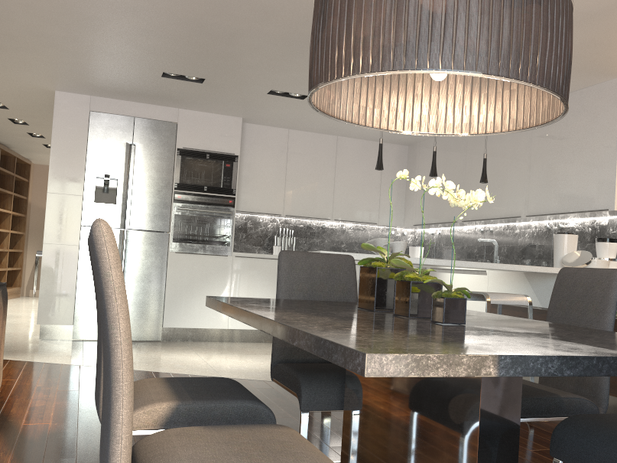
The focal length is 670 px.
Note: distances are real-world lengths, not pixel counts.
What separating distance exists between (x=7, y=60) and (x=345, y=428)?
503 cm

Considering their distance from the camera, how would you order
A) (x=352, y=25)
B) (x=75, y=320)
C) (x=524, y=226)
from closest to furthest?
1. (x=352, y=25)
2. (x=524, y=226)
3. (x=75, y=320)

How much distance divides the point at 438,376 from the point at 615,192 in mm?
4395

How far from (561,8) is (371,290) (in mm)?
1047

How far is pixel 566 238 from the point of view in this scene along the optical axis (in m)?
5.16

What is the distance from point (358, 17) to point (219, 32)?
323cm

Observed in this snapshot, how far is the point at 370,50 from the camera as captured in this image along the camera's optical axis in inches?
69.7

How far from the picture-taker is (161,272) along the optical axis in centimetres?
730

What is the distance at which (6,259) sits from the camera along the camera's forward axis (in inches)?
462

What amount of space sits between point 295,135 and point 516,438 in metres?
6.68

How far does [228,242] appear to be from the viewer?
7527 millimetres

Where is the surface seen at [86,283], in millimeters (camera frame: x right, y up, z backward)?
(-2261, -533, -7062)

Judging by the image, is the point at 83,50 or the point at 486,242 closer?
the point at 83,50

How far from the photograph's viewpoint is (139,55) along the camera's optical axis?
5558mm

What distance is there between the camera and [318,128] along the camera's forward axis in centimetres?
789

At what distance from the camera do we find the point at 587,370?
126cm

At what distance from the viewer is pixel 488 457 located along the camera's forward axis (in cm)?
159

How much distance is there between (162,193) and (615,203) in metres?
4.54

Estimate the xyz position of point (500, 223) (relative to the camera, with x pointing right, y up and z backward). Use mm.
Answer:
(1991, 88, -6849)

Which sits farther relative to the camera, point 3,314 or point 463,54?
point 3,314

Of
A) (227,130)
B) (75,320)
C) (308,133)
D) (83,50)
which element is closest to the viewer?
(83,50)

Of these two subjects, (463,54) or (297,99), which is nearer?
(463,54)

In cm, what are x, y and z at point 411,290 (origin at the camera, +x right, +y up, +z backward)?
(31, -18, -203)
